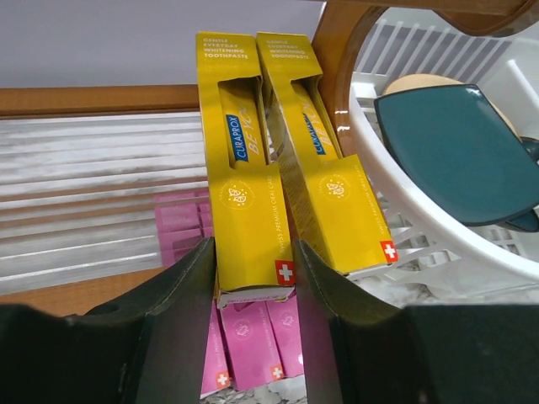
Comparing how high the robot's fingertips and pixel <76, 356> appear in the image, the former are higher.
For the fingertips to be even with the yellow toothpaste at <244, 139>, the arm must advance 5.4 centimetres.
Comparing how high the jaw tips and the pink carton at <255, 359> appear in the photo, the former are higher.
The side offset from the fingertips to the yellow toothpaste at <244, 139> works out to 0.8 centimetres left.
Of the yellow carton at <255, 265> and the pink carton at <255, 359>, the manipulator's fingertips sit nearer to the yellow carton.
